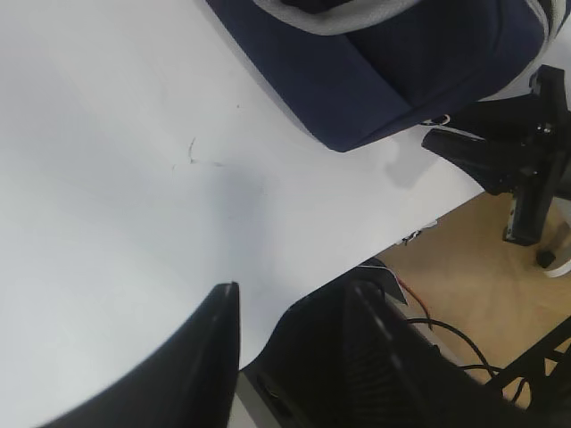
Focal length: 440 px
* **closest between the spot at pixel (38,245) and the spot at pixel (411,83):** the spot at pixel (411,83)
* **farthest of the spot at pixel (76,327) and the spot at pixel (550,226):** the spot at pixel (550,226)
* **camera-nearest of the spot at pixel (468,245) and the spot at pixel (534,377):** the spot at pixel (534,377)
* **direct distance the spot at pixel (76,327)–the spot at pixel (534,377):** 52.9 cm
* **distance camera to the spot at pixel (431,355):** 8.3 cm
